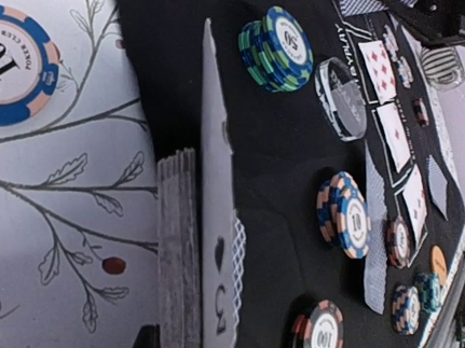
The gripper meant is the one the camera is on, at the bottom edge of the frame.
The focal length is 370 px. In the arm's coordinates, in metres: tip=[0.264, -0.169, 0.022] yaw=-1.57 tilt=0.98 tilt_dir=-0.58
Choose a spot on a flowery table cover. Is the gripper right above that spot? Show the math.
Flowery table cover: pixel (44, 202)
Spot straight below the gripper: (142, 331)
Gap right in the picture: about -0.034 m
Gap up in the picture: about 0.038 m
Picture right, in the arm's axes = (cos(yaw), sin(yaw)) = (cos(-1.57), sin(-1.57)) = (0.001, -1.000)
Picture up, in the arm's axes = (-sin(yaw), cos(yaw)) = (1.000, 0.001)
Move = gap right * picture right + gap up * picture up = -0.034 * (0.001, -1.000) + 0.038 * (1.000, 0.001) = (0.038, 0.034) m
Target = tip + move = (0.264, -0.169) + (0.038, 0.034) = (0.302, -0.135) m
Length of the move = sqrt(0.038^2 + 0.034^2) = 0.051 m
Lined up (within 0.02 m)? 0.051 >= 0.02, so no
